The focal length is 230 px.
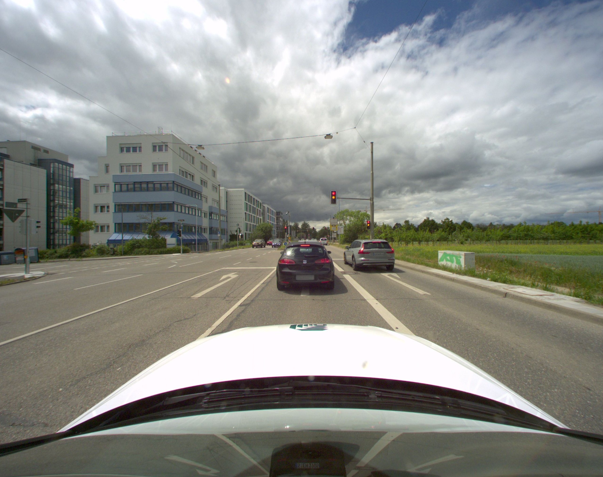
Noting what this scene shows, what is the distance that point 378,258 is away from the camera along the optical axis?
32.6 ft

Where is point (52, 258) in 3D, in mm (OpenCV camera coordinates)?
(-33923, 2686, 31600)

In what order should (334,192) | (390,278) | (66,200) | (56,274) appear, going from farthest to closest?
1. (66,200)
2. (334,192)
3. (56,274)
4. (390,278)

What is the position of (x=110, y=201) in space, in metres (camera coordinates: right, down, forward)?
(-35.40, -6.75, 42.62)

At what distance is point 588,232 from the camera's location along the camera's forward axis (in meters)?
56.8

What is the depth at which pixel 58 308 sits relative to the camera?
219 inches

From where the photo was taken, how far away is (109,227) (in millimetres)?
42536

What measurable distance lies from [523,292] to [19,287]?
54.3 feet

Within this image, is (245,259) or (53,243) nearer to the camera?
(245,259)

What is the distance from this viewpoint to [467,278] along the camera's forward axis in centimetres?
742

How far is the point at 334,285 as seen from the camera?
23.1ft

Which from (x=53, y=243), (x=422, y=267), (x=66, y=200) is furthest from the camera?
(x=66, y=200)

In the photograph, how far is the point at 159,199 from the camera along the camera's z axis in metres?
40.9

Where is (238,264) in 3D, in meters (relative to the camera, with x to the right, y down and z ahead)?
(-3.90, 1.59, 14.08)

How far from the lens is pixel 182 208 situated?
151 ft

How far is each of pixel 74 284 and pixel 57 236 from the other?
64417mm

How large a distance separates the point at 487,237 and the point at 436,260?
58201 millimetres

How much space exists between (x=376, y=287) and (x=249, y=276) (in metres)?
5.10

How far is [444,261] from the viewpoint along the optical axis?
11.7 m

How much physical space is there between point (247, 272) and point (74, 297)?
18.5ft

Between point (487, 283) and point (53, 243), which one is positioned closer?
point (487, 283)

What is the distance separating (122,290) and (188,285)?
1.85 m
